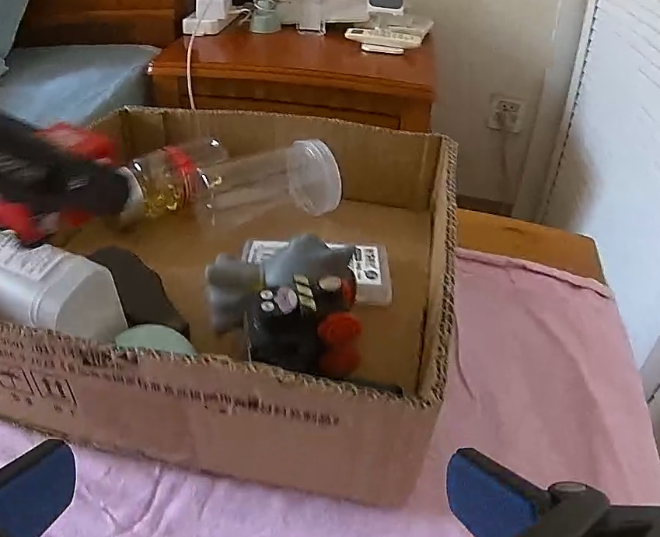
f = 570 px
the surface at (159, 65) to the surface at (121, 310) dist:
74.6 cm
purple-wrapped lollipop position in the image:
can't see any purple-wrapped lollipop
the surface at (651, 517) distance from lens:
7.9 cm
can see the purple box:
no
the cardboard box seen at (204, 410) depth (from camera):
21.8 cm
